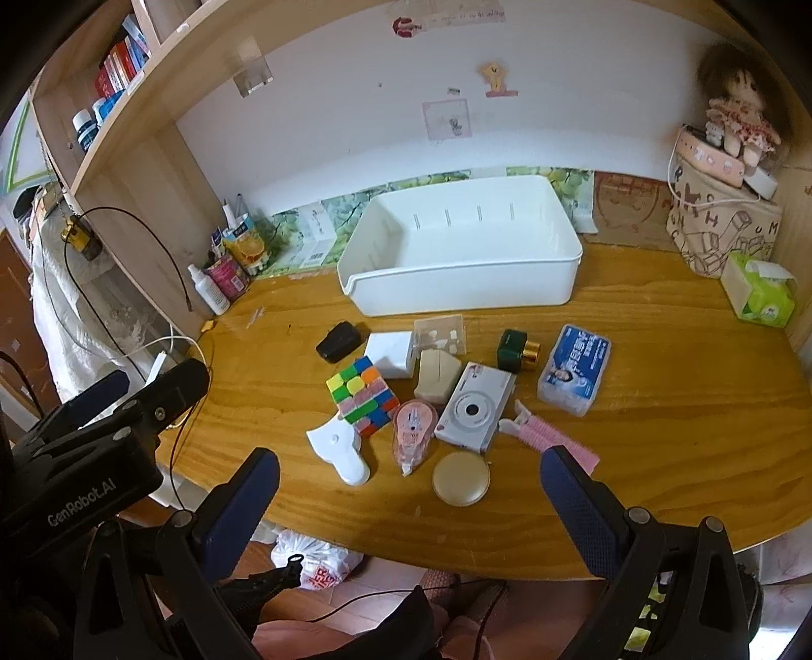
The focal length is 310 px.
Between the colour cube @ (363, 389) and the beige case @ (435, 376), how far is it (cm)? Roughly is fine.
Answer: Somewhere around 8 cm.
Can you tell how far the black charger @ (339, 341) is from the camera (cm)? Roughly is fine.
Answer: Around 41 cm.
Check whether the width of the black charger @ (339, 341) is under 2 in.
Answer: No.
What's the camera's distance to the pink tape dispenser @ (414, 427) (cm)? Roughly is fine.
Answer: About 31 cm from the camera.
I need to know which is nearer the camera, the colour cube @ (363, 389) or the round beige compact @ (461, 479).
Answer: The round beige compact, it seems.
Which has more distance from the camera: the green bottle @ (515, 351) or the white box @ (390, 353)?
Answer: The white box.
